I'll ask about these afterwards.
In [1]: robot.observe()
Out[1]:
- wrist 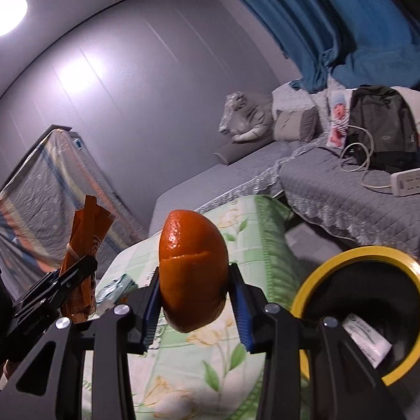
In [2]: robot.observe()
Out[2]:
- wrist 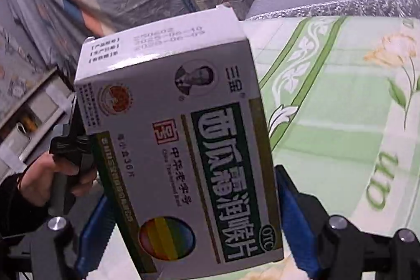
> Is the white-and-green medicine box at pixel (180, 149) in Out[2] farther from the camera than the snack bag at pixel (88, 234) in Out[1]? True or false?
False.
